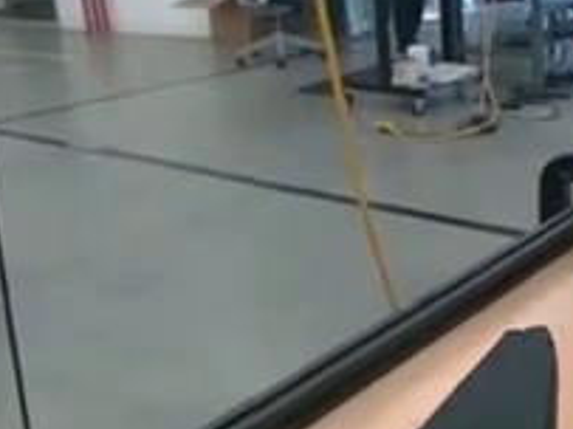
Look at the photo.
Input: What's the distance to pixel (388, 55) from the camera position? (in metres) Tell me briefly.
Output: That's 4.70 meters.
Input: how far away is pixel (232, 213) from the camera in this shot
(in metres) Tell me briefly.
Output: Depth: 3.40 meters.
Input: Taking depth into account, what's the distance between pixel (498, 193) and pixel (388, 55)? (in metres) Tell me briefly.
Output: Straight line: 1.63 meters.
Input: Is the separation between pixel (543, 80) and the camera under 2 meters? Answer yes or no.
Output: No.
Input: What's the camera's distance to pixel (498, 193)? (in metres) Tell me briefly.
Output: Around 3.27 meters.
Input: Give me the depth of pixel (441, 167). (in metres) Tell me briefly.
Output: 3.60 meters.
